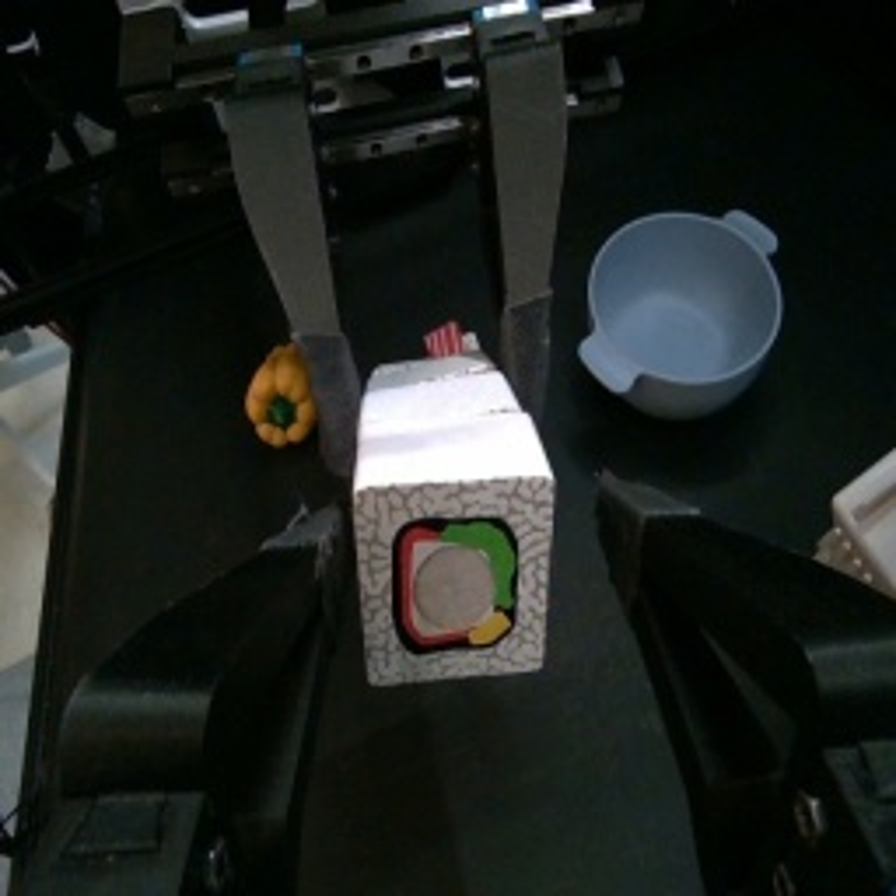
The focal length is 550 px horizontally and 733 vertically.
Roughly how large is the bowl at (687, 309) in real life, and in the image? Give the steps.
Real span ≈ 11.0 cm
Opposite edges: (593, 315), (778, 315)
Apparent span = 778 − 593 = 185 px
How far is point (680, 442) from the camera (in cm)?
35.3
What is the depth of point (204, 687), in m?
0.072
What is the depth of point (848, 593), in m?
0.083
